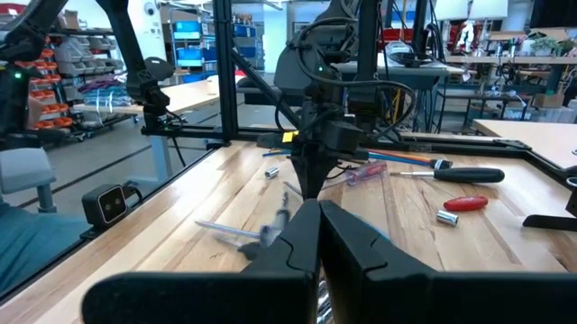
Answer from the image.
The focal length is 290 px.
[INFO] the point at column 57, row 302 vs the point at column 451, row 217 farther: the point at column 451, row 217
[INFO] greater camera distance (the point at column 530, row 92, the point at column 425, row 42): the point at column 530, row 92
[INFO] proximity winner the point at column 462, row 40 vs the point at column 508, row 248: the point at column 508, row 248
[INFO] range the point at column 415, row 209 to the point at column 425, row 42: 1.188 m
[INFO] camera-to-point at column 415, row 209 distance: 0.466 m
